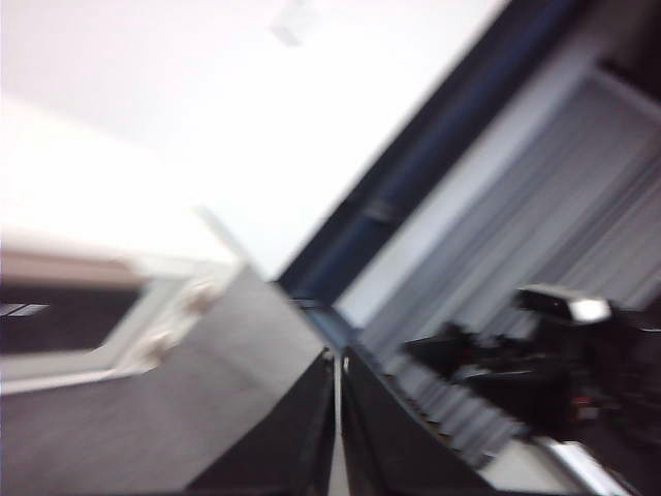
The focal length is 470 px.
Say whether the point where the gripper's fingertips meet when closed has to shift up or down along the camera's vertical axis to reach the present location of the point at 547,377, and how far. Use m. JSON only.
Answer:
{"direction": "down", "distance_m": 0.078}

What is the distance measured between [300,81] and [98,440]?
1.03 meters

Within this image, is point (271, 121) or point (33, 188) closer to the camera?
point (33, 188)

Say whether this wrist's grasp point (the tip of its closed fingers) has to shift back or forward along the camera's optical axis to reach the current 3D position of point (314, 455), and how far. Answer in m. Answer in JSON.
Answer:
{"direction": "back", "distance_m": 0.041}

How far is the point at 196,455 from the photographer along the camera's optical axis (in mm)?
544

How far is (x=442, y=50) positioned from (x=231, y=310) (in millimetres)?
1195

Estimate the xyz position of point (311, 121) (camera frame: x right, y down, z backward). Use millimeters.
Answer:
(-79, -376, -1385)

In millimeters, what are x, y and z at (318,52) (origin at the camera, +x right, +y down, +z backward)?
(-52, -521, -1249)

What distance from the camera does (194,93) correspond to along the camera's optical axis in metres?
1.06

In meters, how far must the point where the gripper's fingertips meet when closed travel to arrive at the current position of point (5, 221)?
0.27

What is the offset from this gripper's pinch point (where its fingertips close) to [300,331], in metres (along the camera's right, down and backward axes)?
(-0.087, 0.157, -0.933)

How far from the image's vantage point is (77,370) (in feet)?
1.50

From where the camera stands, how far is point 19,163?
0.35m

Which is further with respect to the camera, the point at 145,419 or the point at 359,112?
the point at 359,112

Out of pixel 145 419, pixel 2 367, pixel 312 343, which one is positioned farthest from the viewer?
pixel 312 343

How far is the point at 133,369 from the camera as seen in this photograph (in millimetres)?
523

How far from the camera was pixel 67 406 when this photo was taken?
1.541 ft

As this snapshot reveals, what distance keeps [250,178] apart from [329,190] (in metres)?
0.38

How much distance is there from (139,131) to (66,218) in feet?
2.50

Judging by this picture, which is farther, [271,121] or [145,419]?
[271,121]

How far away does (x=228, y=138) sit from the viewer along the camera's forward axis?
1.22m

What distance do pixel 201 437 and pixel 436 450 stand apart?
1.860ft

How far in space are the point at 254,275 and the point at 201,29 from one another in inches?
21.52

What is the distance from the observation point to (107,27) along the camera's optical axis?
841mm

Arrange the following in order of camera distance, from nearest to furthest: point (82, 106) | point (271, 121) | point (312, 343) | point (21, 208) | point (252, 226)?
point (21, 208) < point (82, 106) < point (312, 343) < point (271, 121) < point (252, 226)

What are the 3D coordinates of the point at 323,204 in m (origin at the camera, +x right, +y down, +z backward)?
(-0.052, -0.160, -1.685)

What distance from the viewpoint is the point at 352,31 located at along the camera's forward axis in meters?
1.29
